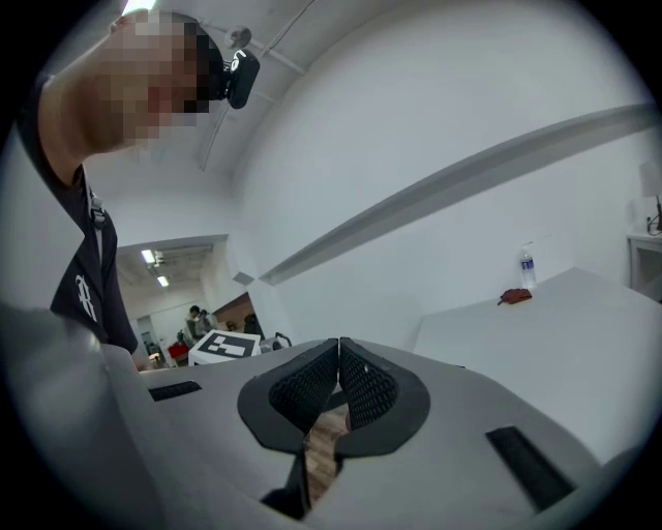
distance from camera to the point at column 279, row 223: 1.036 m
farther target (the point at column 402, row 334, the point at column 331, row 363): the point at column 402, row 334
farther one between the point at column 447, row 308 and the point at column 342, row 373: the point at column 447, row 308
camera depth of the point at column 338, row 119: 0.668 m
depth to the point at column 201, row 215: 1.162 m
